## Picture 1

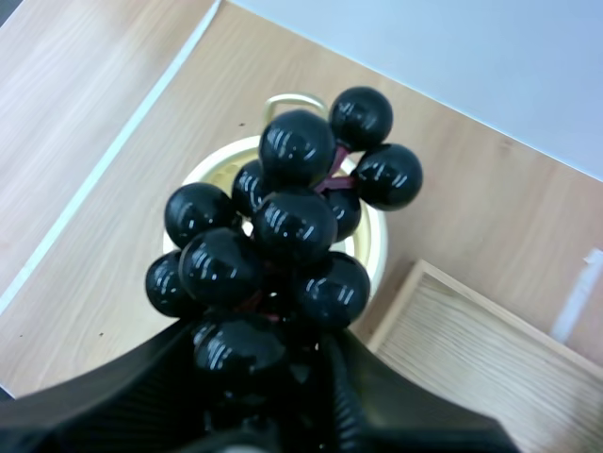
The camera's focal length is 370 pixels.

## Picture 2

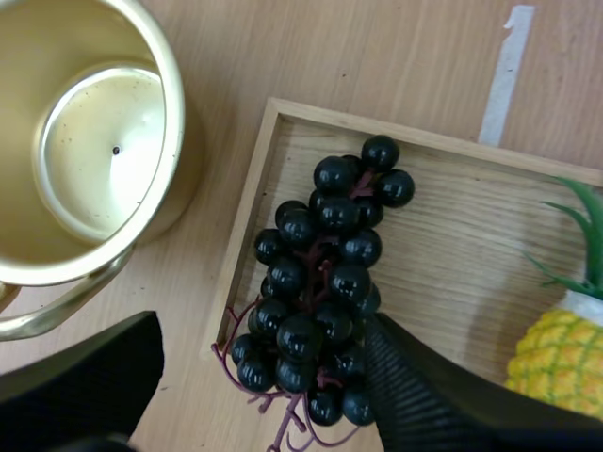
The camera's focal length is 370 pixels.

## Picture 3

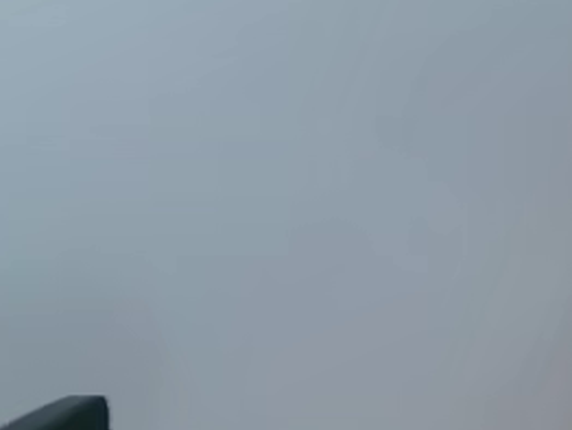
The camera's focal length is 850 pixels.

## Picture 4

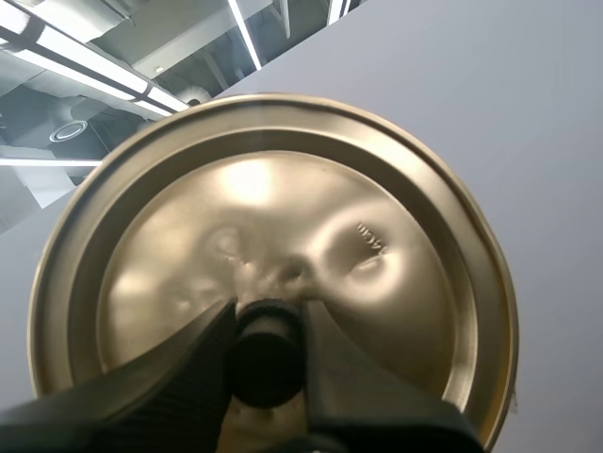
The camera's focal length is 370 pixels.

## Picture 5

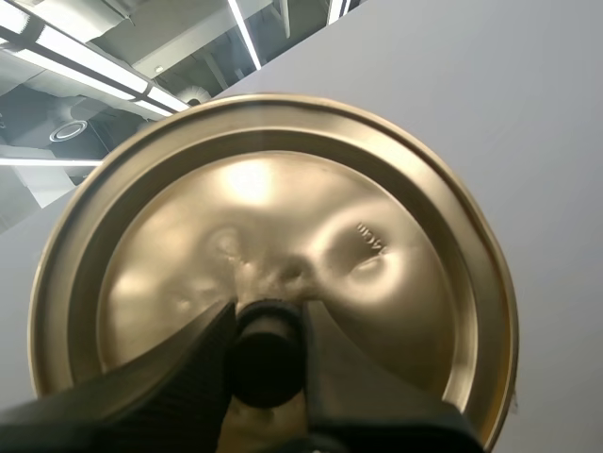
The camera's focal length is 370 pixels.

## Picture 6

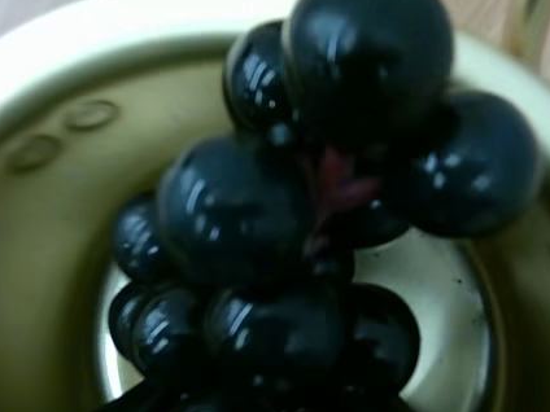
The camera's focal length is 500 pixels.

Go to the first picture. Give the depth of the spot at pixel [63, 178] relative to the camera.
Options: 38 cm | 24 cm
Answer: 38 cm
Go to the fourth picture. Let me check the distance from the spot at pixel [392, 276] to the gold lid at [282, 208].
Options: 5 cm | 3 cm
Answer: 5 cm
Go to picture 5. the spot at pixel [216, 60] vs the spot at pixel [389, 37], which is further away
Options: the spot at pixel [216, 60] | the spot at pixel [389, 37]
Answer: the spot at pixel [216, 60]
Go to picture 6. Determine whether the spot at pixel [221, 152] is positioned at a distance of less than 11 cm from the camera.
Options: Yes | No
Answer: Yes
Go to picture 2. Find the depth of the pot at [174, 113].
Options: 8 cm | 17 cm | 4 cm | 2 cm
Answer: 17 cm
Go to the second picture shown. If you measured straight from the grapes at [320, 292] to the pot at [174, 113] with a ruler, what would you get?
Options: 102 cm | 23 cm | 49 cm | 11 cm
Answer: 11 cm
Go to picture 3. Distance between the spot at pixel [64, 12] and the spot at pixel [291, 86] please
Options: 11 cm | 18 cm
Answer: 11 cm
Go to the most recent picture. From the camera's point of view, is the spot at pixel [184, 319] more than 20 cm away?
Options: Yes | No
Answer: No
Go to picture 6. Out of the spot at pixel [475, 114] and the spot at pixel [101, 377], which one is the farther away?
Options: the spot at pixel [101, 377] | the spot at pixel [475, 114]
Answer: the spot at pixel [101, 377]
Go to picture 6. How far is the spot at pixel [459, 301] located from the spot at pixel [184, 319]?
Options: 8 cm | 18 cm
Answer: 8 cm
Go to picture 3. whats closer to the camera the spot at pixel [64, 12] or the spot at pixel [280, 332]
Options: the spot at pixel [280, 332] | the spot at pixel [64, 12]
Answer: the spot at pixel [64, 12]
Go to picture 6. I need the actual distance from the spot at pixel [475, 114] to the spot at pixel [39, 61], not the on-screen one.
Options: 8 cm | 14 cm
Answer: 8 cm
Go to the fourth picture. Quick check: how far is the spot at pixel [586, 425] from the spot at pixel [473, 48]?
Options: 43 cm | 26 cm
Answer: 43 cm
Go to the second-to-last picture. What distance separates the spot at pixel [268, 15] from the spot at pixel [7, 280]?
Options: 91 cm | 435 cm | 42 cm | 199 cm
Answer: 199 cm
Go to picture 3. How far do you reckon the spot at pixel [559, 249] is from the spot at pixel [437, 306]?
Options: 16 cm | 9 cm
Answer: 9 cm
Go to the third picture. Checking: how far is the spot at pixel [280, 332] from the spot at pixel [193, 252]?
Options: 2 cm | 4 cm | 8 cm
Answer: 8 cm
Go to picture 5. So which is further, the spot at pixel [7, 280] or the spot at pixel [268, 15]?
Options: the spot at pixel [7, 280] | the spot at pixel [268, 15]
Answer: the spot at pixel [268, 15]
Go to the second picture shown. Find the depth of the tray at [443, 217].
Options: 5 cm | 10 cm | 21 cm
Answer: 21 cm
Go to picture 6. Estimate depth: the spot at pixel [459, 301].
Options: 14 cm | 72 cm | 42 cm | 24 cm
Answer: 14 cm
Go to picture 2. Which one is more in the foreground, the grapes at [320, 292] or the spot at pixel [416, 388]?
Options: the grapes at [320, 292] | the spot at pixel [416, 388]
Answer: the spot at pixel [416, 388]
